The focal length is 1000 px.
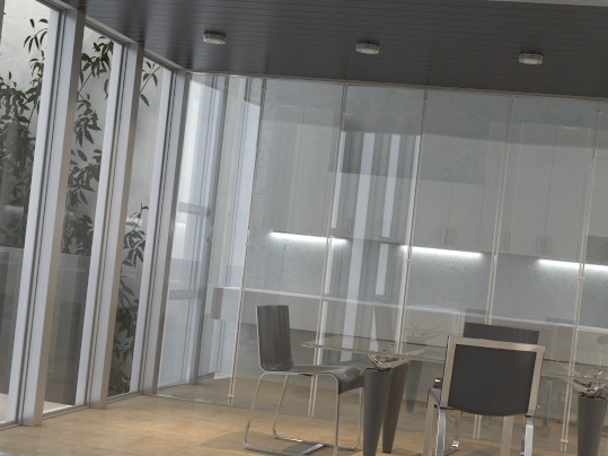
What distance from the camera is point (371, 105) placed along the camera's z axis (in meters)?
7.98

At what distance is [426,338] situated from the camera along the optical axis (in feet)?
25.4

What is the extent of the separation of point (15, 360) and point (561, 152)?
4183 mm

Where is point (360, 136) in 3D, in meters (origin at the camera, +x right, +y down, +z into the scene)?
(0.45, -0.73, 7.99)

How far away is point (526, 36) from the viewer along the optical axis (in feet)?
19.2

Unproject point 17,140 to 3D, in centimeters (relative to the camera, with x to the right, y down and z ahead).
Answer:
(-175, -53, 631)

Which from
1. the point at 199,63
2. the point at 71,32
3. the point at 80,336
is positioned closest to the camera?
the point at 71,32

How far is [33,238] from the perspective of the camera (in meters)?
6.58

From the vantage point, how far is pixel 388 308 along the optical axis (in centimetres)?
782

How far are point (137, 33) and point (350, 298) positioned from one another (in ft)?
8.46

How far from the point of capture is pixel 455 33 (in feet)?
19.6

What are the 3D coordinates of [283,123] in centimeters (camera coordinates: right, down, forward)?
(-16, -84, 814)

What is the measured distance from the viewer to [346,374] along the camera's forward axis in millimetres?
6545

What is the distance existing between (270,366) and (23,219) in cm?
182

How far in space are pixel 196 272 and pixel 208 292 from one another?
0.20 meters

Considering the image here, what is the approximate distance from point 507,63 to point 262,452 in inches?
119

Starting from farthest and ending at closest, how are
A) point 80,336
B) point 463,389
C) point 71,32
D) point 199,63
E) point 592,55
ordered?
point 199,63 > point 80,336 > point 71,32 > point 592,55 > point 463,389

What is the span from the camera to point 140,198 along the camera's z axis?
26.4ft

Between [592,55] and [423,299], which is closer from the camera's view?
[592,55]

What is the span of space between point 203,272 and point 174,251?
0.32 m

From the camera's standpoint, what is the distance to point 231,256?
820 centimetres
